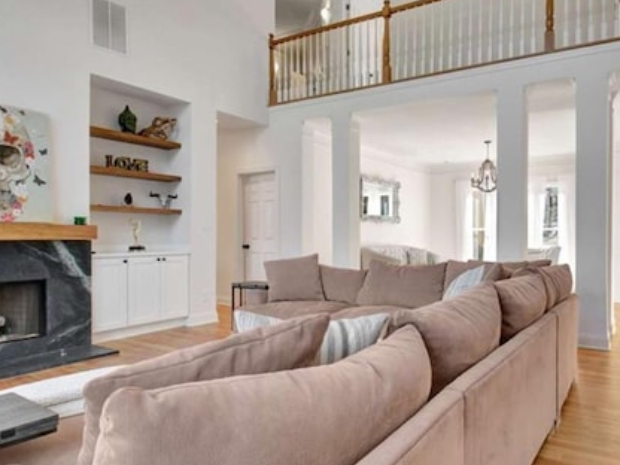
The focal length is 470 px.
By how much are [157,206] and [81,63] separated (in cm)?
182

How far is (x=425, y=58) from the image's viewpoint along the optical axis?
624cm

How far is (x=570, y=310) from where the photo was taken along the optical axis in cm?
287

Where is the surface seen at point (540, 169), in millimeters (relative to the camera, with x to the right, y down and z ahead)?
(4643, -1279, 8959)

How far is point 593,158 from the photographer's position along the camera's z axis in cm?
431

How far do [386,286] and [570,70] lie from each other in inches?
115

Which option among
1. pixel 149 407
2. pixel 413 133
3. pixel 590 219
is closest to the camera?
pixel 149 407

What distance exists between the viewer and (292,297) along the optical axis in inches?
182

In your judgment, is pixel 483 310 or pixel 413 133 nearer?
pixel 483 310

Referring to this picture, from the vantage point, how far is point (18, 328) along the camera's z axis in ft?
14.8

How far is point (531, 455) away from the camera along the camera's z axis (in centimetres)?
200

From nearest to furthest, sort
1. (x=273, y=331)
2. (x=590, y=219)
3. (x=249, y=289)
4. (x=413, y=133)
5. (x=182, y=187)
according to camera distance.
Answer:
(x=273, y=331) < (x=590, y=219) < (x=249, y=289) < (x=182, y=187) < (x=413, y=133)

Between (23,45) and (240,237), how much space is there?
3.75m

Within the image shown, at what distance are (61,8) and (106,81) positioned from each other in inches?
28.8

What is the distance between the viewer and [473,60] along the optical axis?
558 cm

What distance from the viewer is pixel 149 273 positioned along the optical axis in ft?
18.1

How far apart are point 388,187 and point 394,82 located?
134 inches

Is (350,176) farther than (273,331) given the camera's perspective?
Yes

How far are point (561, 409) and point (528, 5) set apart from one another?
18.6 feet

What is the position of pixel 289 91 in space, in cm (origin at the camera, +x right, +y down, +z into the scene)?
(-26, -203, 688)

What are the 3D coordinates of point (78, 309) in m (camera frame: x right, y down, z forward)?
(-2.11, 0.71, 4.70)

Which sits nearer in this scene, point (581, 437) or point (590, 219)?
point (581, 437)

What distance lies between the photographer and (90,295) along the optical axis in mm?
4783
